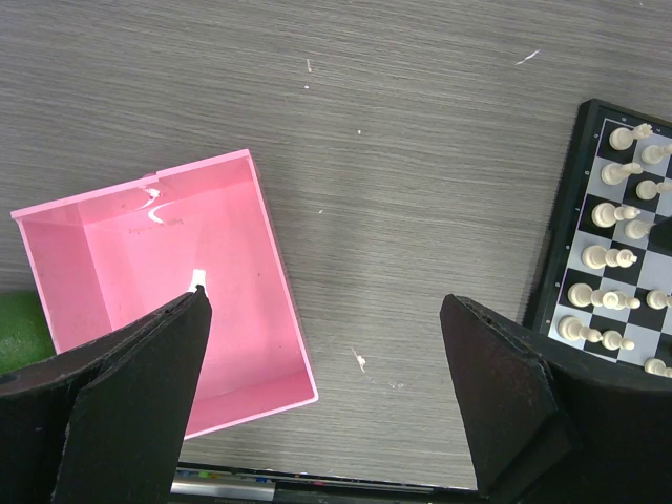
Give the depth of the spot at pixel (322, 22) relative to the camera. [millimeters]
approx. 333 mm

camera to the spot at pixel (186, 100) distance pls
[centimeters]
approx. 32.6 cm

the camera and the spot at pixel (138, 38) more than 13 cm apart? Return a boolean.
true

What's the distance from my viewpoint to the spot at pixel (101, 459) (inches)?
approx. 3.1 in

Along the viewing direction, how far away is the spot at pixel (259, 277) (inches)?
approx. 13.0 in

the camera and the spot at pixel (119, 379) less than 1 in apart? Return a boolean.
false

